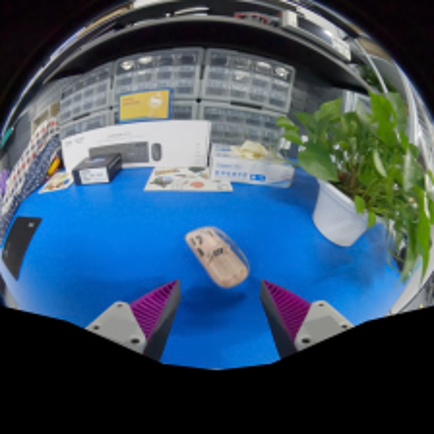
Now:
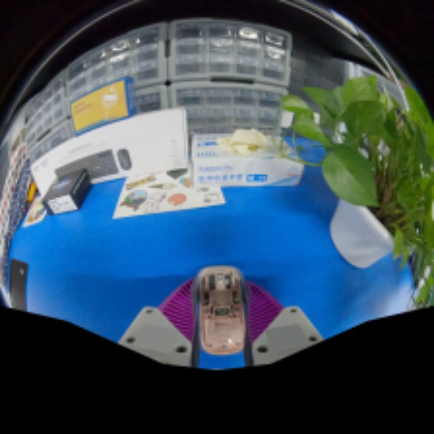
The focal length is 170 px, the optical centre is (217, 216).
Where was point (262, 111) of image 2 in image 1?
[266, 131]
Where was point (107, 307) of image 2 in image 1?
[132, 244]
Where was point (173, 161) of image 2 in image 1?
[195, 160]
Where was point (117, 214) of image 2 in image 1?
[148, 187]
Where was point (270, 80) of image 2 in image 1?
[274, 107]
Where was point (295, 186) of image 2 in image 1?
[287, 189]
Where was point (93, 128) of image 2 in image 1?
[136, 121]
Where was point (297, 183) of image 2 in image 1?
[289, 186]
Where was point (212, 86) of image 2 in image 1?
[230, 108]
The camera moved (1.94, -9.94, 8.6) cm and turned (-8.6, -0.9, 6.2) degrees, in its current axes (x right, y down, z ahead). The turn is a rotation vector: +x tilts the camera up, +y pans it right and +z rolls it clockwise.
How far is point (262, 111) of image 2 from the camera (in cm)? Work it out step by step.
Match in image 1: (266, 131)
Lens distortion: too large to triangulate
Estimated depth ≈ 35.3 cm
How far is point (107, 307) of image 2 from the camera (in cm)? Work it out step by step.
Match in image 1: (132, 244)
Lens distortion: too large to triangulate
Estimated depth ≈ 16.5 cm
